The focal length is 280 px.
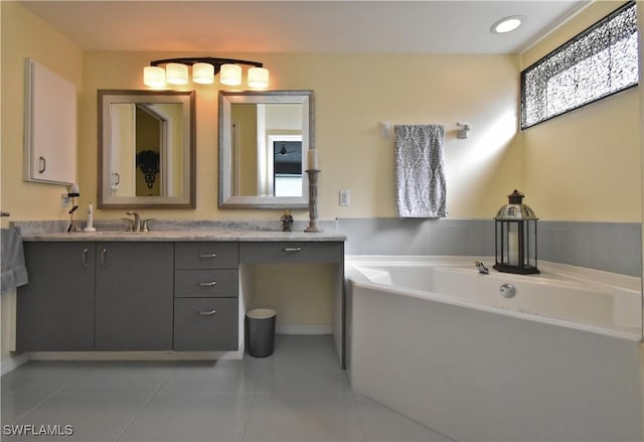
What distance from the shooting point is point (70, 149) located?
6.52ft

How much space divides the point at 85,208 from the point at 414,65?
266 centimetres

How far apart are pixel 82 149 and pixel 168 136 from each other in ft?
2.08

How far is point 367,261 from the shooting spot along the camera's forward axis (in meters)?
2.13

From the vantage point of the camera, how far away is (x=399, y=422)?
1.26 metres

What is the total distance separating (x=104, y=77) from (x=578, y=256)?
3420 millimetres

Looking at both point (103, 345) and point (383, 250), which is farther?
point (383, 250)

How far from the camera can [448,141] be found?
215cm

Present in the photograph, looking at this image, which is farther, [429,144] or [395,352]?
[429,144]

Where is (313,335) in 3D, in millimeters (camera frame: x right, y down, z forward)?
(-65, 871, 2154)

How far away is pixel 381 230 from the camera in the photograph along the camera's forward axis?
215 cm

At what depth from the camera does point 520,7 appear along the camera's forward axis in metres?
1.68

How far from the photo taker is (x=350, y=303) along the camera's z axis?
1.57 metres

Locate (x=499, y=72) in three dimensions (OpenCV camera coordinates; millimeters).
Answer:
(1344, -1119, 2148)

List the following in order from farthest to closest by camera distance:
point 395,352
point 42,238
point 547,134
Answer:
point 547,134
point 42,238
point 395,352

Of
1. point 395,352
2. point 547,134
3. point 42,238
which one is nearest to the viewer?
point 395,352

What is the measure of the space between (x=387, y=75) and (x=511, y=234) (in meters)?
1.45

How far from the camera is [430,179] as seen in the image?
2.09m

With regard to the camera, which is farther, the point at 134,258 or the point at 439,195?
the point at 439,195

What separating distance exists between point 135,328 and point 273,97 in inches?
69.1

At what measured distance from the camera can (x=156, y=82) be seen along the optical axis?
202 cm

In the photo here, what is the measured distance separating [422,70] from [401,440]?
7.53ft

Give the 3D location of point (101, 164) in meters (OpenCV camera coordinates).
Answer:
(-1.62, -0.41, 2.09)
